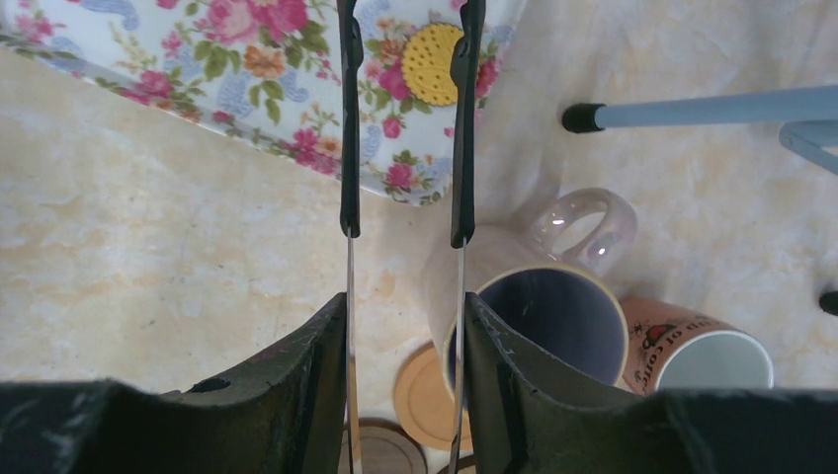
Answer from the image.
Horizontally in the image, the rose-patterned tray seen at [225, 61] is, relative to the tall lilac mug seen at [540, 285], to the left.
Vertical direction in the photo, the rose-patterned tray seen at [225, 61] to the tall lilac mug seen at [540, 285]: down.
